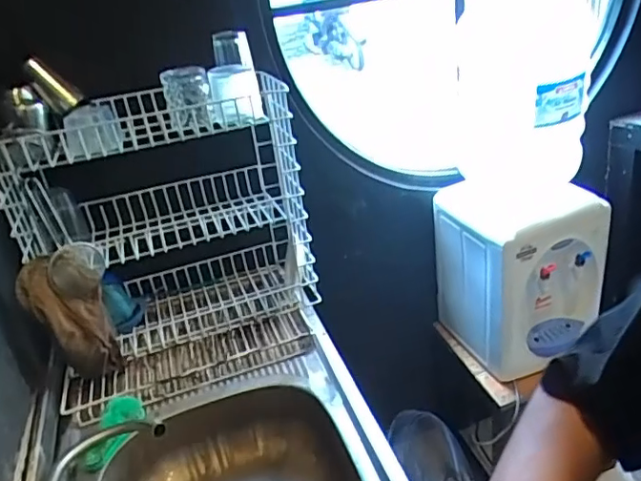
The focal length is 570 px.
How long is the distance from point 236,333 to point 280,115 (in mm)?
434

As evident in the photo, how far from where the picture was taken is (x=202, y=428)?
1014 mm

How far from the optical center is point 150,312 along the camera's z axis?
1.224 metres

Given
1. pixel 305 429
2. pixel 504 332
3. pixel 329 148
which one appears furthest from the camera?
pixel 504 332

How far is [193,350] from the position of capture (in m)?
1.101

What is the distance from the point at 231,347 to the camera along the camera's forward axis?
3.586 ft

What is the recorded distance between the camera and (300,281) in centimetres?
116.8

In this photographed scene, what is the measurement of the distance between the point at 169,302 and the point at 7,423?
1.462ft

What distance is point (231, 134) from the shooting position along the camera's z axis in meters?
1.039

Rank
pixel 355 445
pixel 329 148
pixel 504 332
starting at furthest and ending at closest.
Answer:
pixel 504 332 > pixel 329 148 > pixel 355 445

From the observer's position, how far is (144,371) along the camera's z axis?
1.083m

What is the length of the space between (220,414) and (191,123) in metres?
0.518

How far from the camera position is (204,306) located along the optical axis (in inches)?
48.69

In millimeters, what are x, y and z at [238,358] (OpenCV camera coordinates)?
(-149, 217, 1053)

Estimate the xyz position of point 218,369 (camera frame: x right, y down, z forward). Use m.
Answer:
(-0.183, 0.235, 1.042)

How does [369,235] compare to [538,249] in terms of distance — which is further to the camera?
[369,235]

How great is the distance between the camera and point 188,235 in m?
1.081

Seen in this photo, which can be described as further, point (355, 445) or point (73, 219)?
point (73, 219)

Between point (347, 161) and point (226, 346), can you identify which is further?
point (347, 161)

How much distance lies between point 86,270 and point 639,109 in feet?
4.431

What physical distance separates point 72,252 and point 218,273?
1.313 ft

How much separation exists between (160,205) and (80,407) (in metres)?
0.417

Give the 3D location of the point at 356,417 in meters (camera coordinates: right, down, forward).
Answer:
(0.057, 0.281, 0.897)
